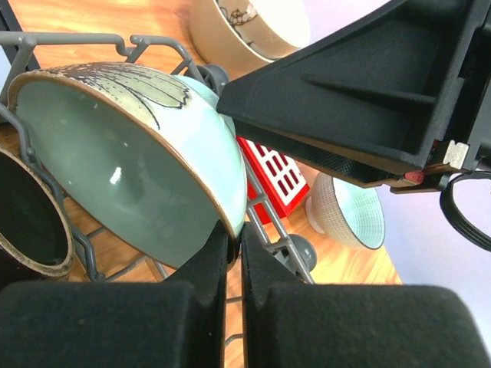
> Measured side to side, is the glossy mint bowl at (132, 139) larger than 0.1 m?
no
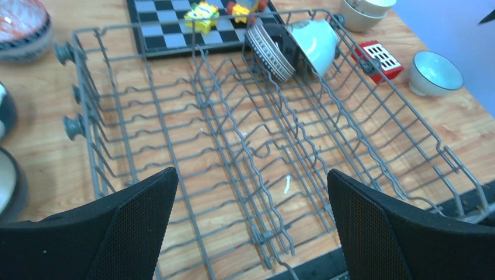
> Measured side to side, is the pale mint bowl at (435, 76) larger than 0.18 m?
no
